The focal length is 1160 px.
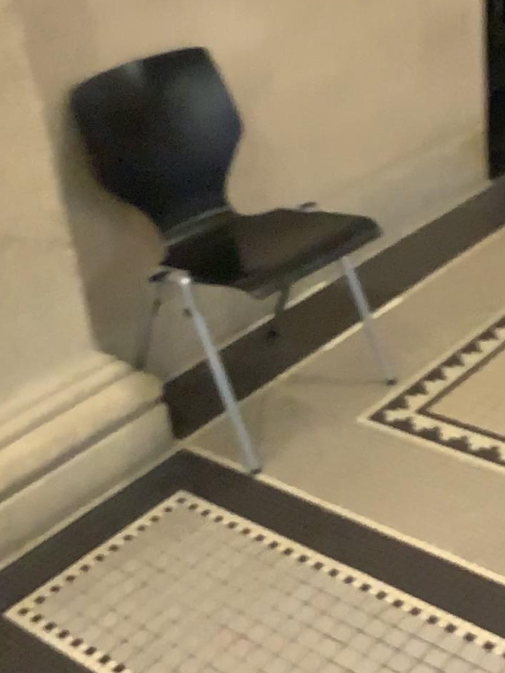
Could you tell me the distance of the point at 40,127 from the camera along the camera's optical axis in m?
2.40

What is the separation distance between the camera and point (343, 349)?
10.0 feet

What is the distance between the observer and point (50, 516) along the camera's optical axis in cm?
252

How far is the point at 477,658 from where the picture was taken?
6.61ft

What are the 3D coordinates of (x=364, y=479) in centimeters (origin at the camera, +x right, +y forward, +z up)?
(25, 253, -31)

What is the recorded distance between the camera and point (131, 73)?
8.91 ft

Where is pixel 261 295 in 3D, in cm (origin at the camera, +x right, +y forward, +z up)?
(2, 249, 9)

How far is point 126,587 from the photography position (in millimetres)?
2322

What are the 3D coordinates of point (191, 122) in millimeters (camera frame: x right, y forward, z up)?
(-147, 2813, 519)

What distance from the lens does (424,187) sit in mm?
3727

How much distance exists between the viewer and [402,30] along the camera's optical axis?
136 inches

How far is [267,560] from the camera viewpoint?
7.67 feet

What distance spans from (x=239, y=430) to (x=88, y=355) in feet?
1.32
